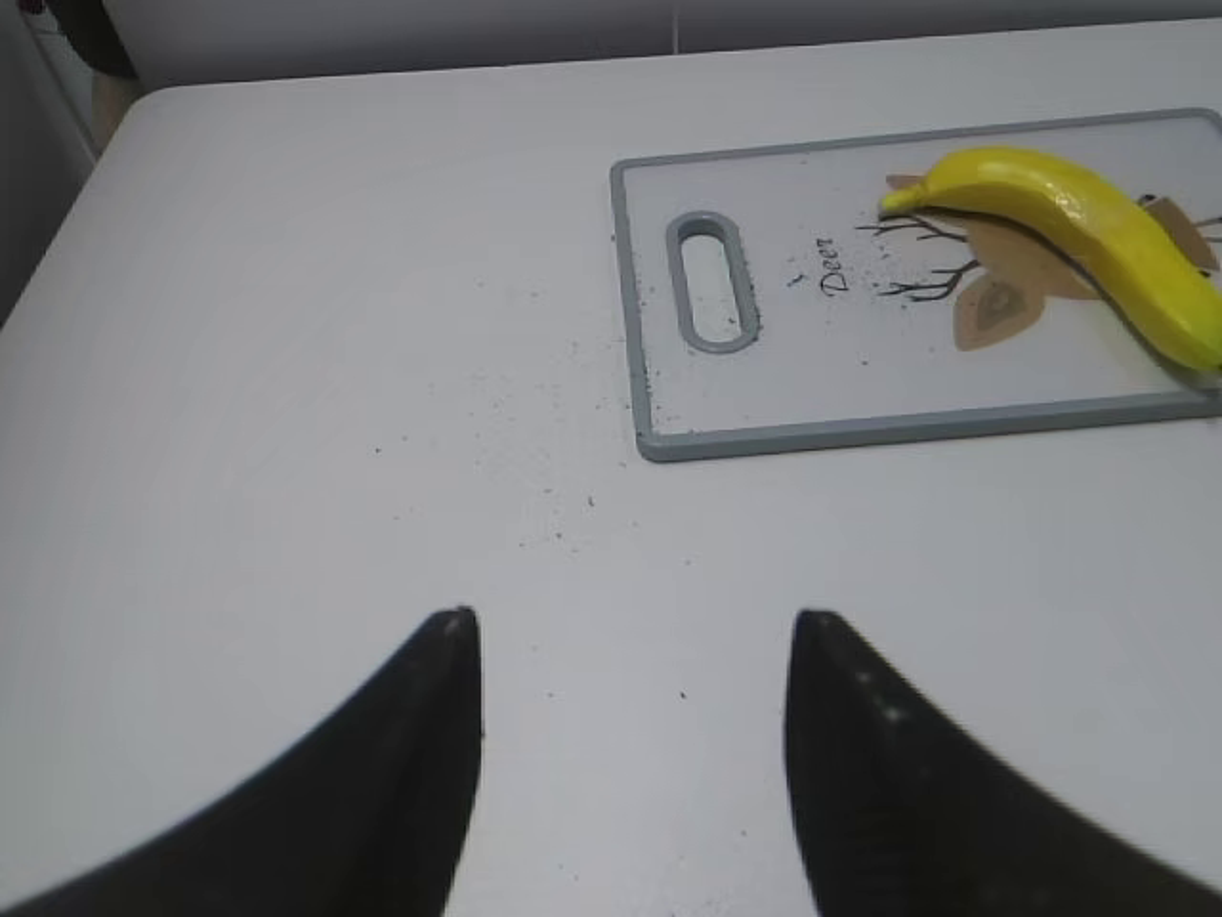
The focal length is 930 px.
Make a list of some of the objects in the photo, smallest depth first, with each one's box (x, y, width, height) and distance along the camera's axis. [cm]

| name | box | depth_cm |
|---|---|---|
| gray cutting board | [611, 109, 611, 351] | 46.0 |
| yellow banana | [880, 147, 342, 224] | 46.4 |

